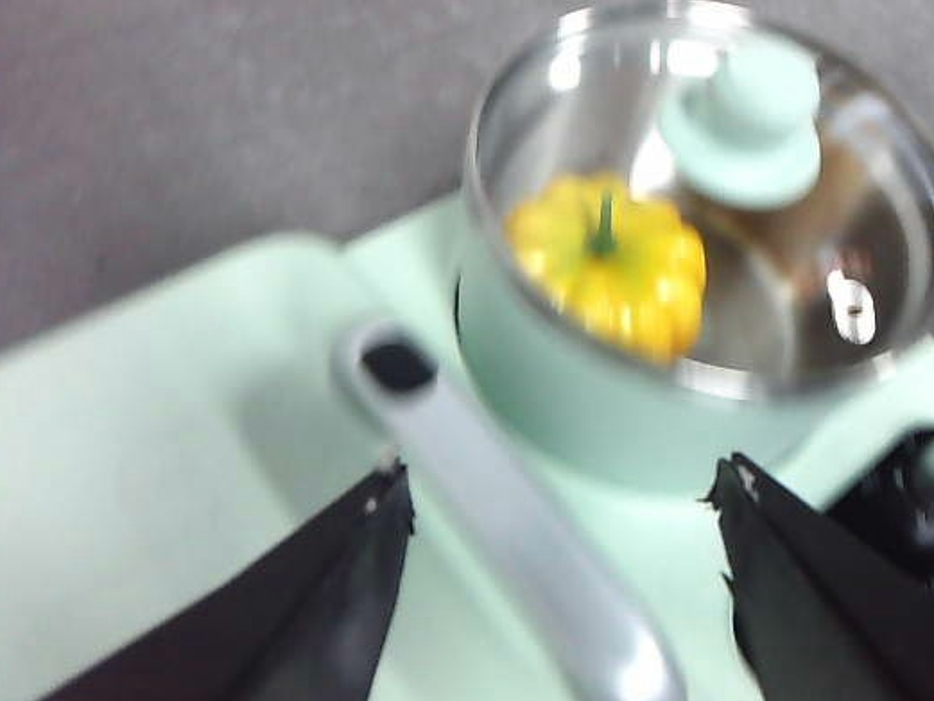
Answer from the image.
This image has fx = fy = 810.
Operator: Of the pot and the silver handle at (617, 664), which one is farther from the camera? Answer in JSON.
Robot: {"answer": "pot"}
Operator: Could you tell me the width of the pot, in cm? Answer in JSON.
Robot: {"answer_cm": 14.4}
